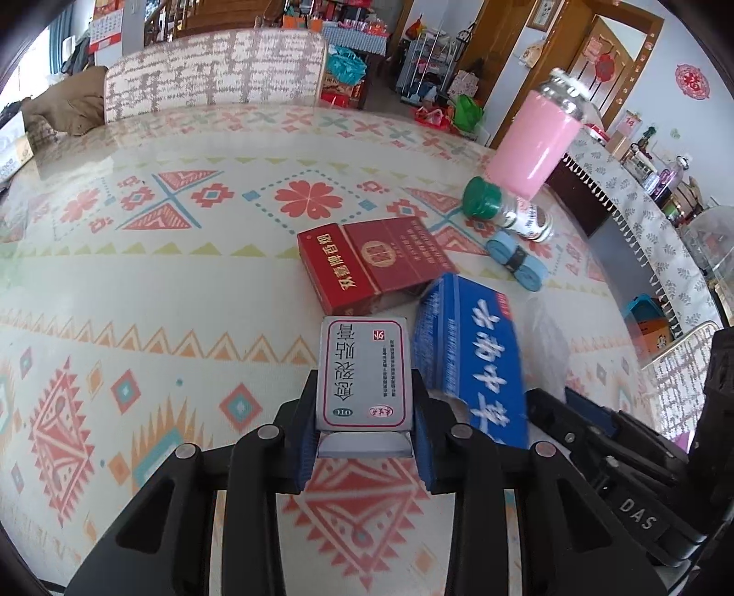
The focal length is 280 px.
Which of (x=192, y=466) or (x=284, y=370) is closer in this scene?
(x=192, y=466)

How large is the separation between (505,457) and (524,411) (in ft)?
0.212

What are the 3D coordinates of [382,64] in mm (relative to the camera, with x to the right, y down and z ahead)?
(258, -3623, 3088)

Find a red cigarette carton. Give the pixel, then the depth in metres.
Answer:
(372, 264), 0.161 metres

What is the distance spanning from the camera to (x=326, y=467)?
0.119m

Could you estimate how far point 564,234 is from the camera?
31.5 cm

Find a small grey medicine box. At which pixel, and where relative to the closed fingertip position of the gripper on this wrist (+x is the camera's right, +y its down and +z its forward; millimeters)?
[363,372], offset (-1, -11, -30)

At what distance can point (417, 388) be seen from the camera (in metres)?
0.102

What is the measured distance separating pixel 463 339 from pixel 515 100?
2.716 meters

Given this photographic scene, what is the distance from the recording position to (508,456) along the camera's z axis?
6.8 centimetres

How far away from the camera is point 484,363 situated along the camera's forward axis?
12.9cm

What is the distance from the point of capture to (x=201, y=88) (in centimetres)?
28.4

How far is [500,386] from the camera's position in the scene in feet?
0.406

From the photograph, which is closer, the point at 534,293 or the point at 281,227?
the point at 281,227

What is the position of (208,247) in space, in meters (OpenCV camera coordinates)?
(-0.107, -0.039, 0.169)

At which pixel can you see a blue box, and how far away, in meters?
[473, 362], 0.128 meters

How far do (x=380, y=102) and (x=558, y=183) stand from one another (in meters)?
2.366

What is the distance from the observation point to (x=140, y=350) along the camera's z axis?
4.80 inches

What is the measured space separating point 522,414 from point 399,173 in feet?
0.818

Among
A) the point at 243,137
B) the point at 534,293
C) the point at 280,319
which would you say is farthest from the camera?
the point at 243,137
